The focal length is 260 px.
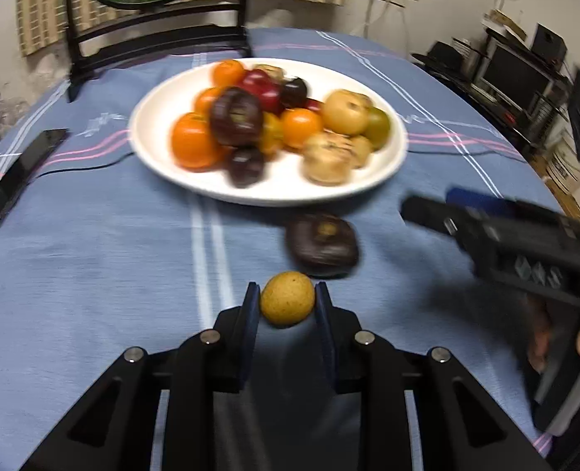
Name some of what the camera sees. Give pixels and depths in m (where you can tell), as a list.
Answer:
- plate [269, 193]
- bench [78, 259]: 0.131 m
- small yellow fruit [287, 299]: 0.112 m

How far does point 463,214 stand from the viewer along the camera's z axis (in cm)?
10.0

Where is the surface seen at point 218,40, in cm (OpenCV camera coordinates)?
(-13.8, -37.3, 37.1)

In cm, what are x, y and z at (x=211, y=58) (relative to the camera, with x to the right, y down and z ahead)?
(-14.4, -32.4, 36.9)

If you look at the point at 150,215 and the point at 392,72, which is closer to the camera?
the point at 150,215

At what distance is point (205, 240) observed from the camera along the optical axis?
0.16 meters

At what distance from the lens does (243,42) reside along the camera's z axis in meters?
0.36

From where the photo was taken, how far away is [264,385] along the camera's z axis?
0.367 ft

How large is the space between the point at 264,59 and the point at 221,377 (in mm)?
343

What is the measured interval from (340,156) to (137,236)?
14.9 cm

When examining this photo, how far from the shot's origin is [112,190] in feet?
0.55

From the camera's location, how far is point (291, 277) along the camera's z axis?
117 mm

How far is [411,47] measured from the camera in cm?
98.7

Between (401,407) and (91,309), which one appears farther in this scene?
(91,309)

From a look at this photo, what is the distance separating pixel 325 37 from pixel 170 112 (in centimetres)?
48.0

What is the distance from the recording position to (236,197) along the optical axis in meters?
0.14

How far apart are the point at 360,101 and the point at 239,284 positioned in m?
0.16

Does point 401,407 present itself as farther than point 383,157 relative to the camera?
No
